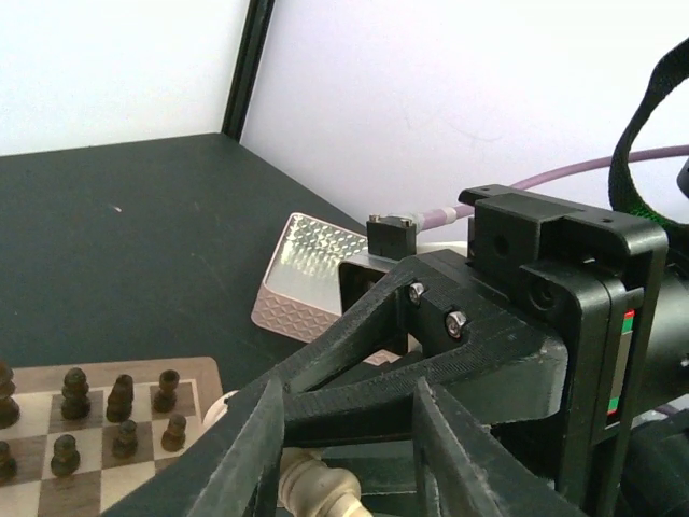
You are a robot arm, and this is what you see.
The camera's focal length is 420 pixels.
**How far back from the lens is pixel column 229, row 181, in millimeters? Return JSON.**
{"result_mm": 664}

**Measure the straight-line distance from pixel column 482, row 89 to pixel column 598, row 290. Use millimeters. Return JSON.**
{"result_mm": 578}

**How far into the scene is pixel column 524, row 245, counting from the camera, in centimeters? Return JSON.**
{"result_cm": 11.1}

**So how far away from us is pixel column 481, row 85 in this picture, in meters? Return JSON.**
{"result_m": 0.595}

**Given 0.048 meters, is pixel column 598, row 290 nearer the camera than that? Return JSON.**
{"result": false}

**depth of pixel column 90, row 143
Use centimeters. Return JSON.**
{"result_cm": 62.6}

